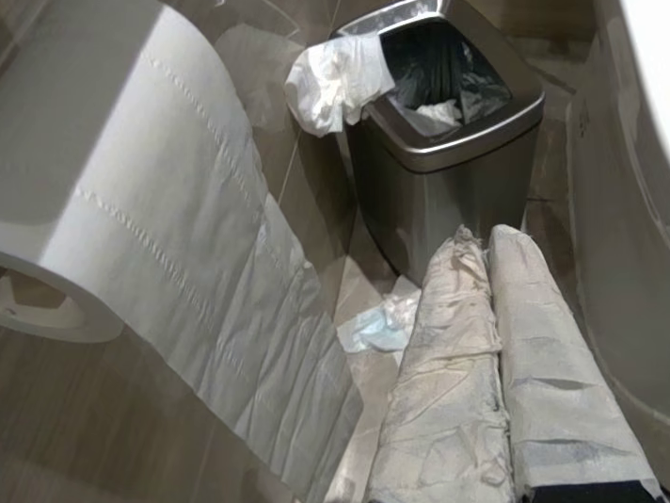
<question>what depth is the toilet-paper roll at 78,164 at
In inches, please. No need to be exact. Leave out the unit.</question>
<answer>8</answer>
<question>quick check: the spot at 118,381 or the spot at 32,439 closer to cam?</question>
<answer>spot at 32,439</answer>
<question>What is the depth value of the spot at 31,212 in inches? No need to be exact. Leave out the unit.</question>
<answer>7</answer>
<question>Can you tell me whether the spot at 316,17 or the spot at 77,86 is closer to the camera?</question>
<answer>spot at 77,86</answer>
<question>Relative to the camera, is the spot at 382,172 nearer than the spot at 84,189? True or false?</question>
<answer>false</answer>
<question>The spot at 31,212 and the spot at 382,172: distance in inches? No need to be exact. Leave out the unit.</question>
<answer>21</answer>
